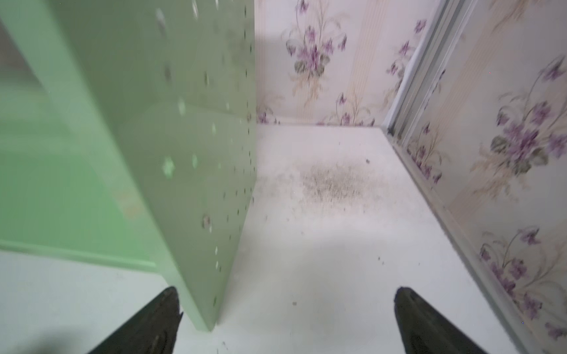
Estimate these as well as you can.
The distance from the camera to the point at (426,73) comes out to 42 cm.
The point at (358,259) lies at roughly 27 cm from the camera.
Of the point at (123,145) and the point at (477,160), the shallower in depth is the point at (123,145).
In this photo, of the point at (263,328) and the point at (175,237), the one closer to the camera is the point at (175,237).
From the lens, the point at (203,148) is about 14 cm away.
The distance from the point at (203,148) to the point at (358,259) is 22 cm.
